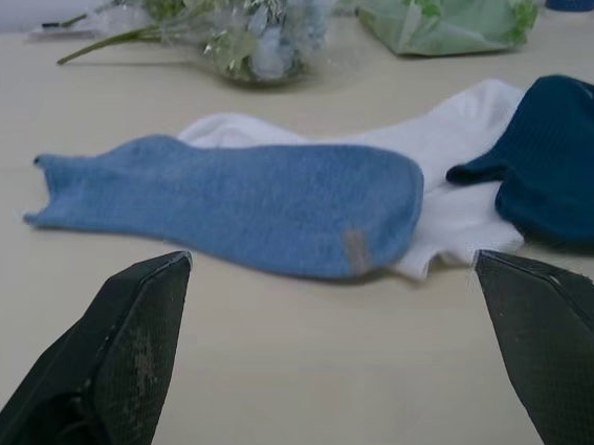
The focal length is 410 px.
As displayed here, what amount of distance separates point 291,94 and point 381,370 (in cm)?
27.7

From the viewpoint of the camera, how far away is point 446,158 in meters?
0.251

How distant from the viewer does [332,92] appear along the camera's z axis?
1.204 ft

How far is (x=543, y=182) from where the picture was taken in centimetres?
22.4

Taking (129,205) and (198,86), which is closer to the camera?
(129,205)

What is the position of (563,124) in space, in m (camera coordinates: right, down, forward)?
(0.168, -0.062, 0.261)

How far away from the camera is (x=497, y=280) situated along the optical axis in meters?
0.091

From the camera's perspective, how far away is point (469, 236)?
0.190 meters

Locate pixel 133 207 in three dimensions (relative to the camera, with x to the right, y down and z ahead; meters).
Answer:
(-0.090, -0.008, 0.228)

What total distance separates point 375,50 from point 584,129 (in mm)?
261

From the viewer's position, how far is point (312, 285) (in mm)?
180

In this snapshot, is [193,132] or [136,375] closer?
[136,375]

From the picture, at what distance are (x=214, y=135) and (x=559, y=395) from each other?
0.864 feet

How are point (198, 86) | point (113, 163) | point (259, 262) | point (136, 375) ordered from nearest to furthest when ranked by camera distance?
point (136, 375) < point (259, 262) < point (113, 163) < point (198, 86)

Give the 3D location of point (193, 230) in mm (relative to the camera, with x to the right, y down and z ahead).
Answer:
(-52, 4, 209)

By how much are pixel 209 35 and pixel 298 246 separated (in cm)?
26.4

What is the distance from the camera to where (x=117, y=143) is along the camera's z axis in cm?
30.7

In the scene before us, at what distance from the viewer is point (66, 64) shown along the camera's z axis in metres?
0.479

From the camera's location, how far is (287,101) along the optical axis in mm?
356

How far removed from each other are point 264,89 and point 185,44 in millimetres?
99

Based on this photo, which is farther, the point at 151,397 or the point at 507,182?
the point at 507,182

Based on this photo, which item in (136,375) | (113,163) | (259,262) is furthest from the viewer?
(113,163)

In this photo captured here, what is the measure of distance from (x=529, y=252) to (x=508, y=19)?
0.340m
